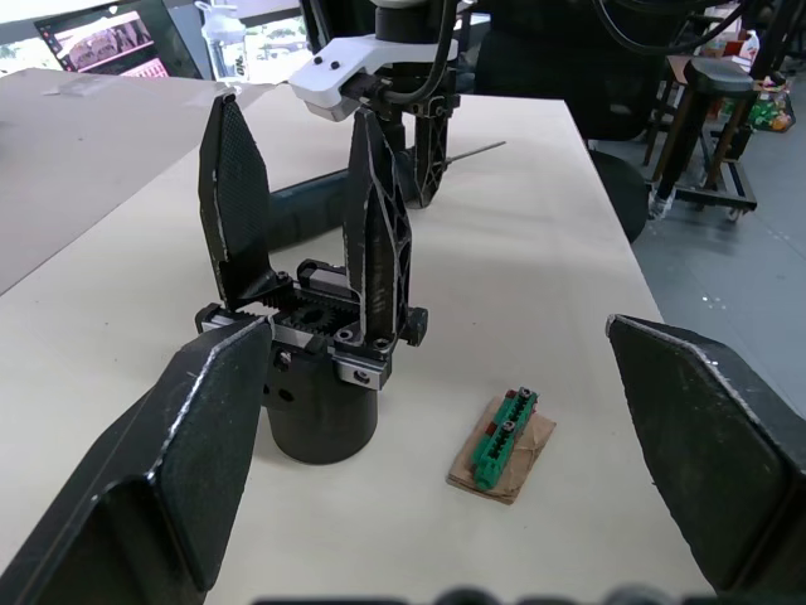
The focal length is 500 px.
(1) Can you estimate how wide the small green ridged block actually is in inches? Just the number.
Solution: 0.5
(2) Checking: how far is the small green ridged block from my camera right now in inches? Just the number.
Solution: 7.8
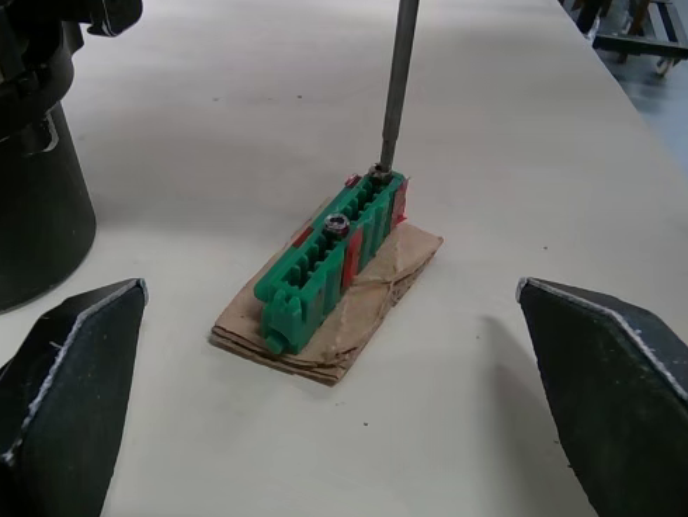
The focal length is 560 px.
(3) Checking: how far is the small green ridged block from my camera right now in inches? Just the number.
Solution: 4.0
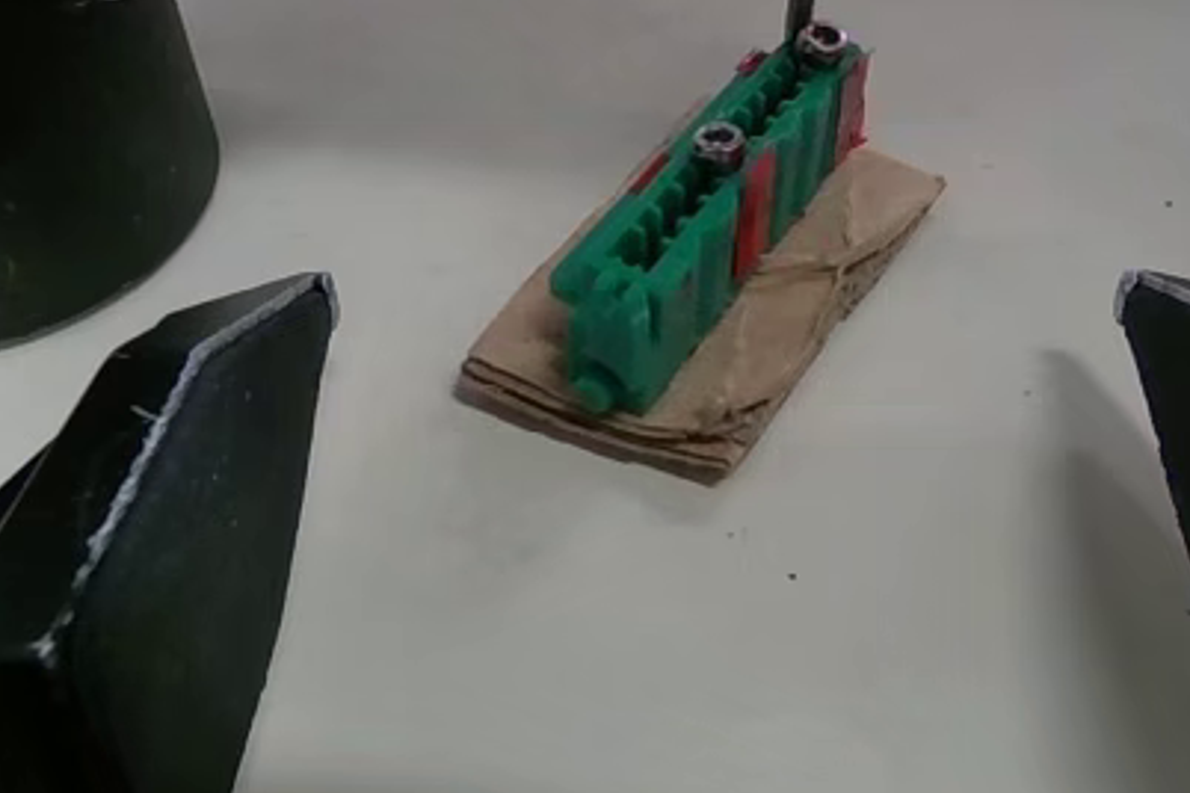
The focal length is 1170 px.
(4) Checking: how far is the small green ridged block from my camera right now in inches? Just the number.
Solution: 3.9
